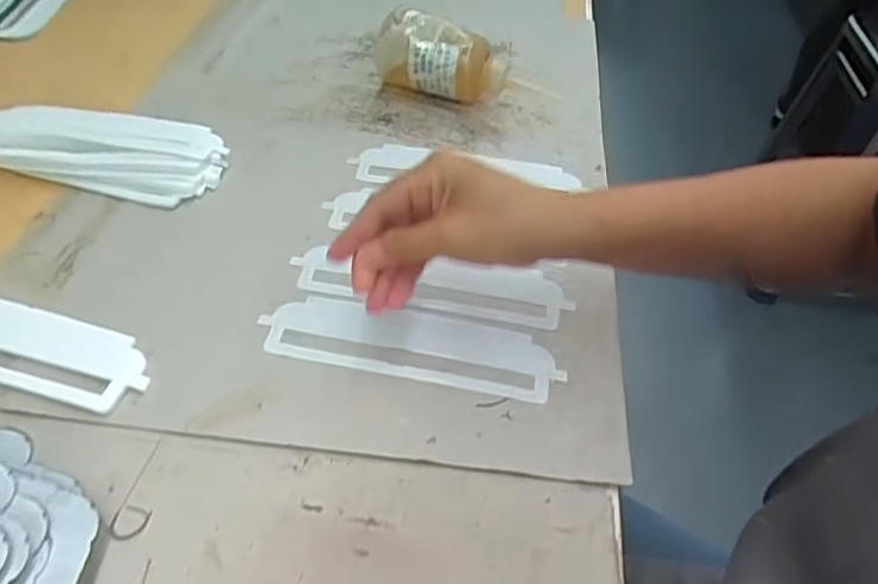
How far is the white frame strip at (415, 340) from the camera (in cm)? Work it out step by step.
Edge pixels: (262, 316), (565, 375)
Actual size: about 19.6 cm
Size in the image = sqrt((565 - 262)^2 + (375 - 316)^2) = 309 px
Focal length: about 670 px
Depth = focal length * actual size / size in the image = 670 * 19.6 / 309 = 42.5 cm
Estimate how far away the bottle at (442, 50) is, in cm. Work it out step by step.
Edge pixels: (376, 41), (507, 75)
Actual size: about 12.1 cm
Size in the image = sqrt((507 - 376)^2 + (75 - 41)^2) = 135 px
Depth = focal length * actual size / size in the image = 670 * 12.1 / 135 = 60.1 cm
